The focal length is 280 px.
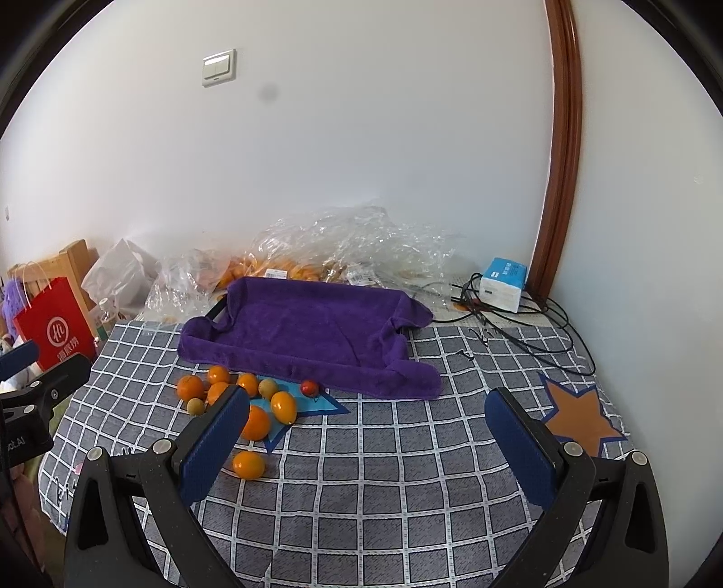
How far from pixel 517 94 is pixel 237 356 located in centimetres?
76.2

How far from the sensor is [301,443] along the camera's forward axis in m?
0.285

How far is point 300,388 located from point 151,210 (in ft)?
2.242

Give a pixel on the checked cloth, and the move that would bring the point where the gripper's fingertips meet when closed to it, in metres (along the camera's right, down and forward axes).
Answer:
(384, 489), offset (0.017, 0.147, 0.110)

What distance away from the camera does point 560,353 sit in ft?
1.345

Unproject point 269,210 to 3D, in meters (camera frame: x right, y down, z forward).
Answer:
(-0.226, -0.227, 0.593)

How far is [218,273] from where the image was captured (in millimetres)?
523

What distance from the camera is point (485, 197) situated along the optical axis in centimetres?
56.6

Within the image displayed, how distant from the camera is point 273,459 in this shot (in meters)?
0.262

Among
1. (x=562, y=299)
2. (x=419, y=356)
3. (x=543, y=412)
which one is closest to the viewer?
(x=543, y=412)

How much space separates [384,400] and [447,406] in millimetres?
82

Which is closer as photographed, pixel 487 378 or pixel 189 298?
pixel 487 378

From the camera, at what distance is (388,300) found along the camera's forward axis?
49.4 centimetres

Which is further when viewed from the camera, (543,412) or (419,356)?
(419,356)

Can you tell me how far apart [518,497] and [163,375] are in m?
0.504

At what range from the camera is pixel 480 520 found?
0.200 meters

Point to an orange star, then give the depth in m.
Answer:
[581,419], 0.286 m

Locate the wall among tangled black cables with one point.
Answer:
[533,325]

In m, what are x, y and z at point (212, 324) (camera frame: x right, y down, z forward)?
(-0.259, 0.026, 0.416)

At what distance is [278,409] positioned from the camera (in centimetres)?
29.9
